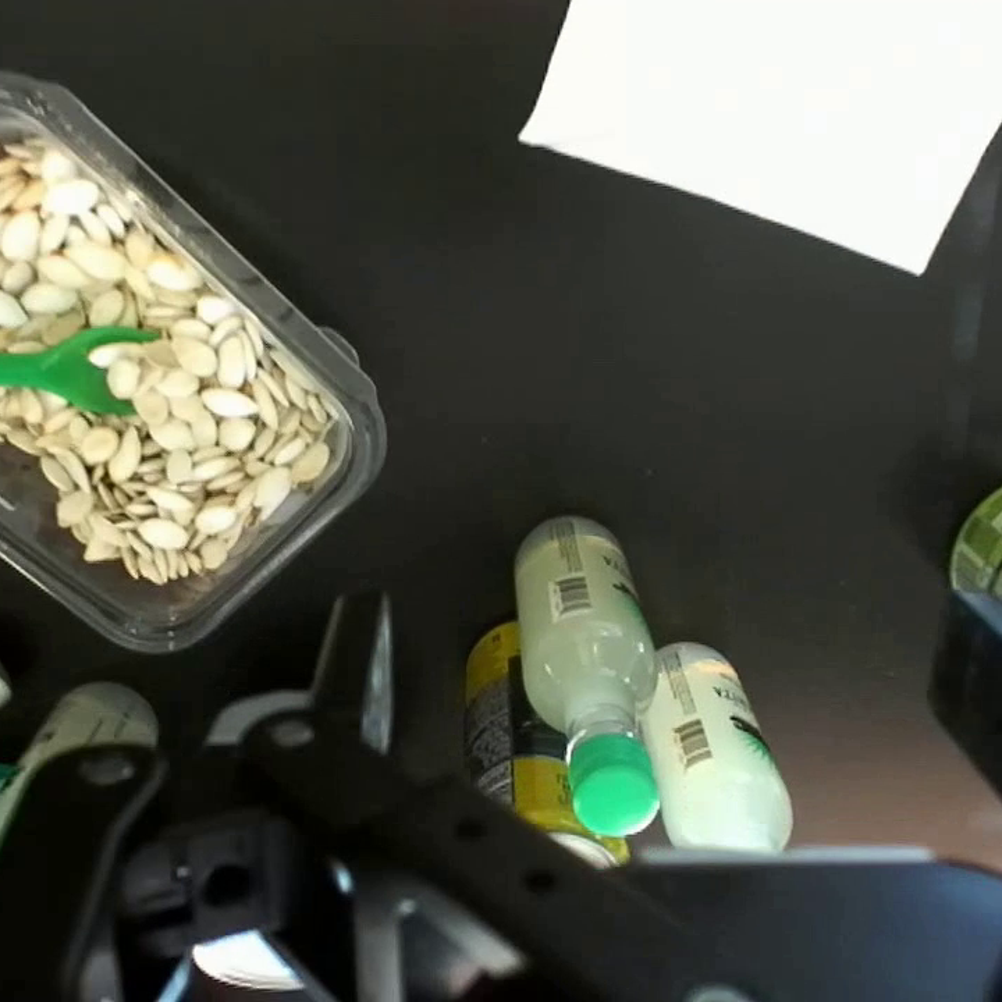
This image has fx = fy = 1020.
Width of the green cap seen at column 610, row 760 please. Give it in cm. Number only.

2.3

